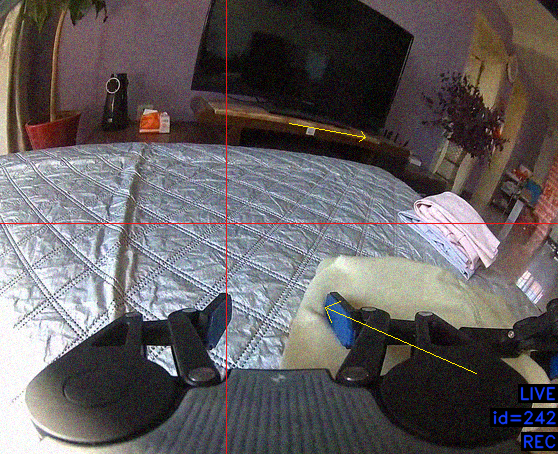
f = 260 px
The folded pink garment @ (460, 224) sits 331 mm from the camera.
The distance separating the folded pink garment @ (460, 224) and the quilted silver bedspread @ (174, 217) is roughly 403 mm.
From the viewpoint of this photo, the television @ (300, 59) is 949 mm away.
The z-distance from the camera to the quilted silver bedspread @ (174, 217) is 275 mm.
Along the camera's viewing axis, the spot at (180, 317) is 90 mm out.
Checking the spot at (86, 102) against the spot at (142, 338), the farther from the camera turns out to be the spot at (86, 102).
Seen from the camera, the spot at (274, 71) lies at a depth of 952 mm.
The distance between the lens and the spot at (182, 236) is 251 mm.
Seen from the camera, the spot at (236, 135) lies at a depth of 928 mm.
